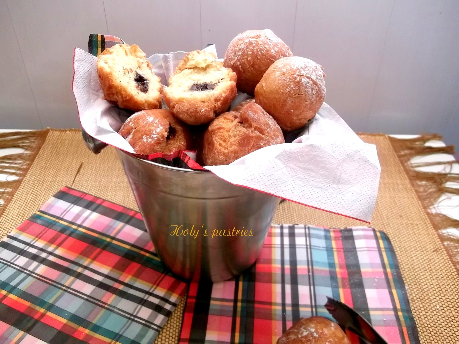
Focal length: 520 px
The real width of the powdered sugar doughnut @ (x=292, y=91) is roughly 5.9 centimeters.
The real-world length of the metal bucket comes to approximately 15.2 centimeters.
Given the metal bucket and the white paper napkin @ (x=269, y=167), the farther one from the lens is the metal bucket.
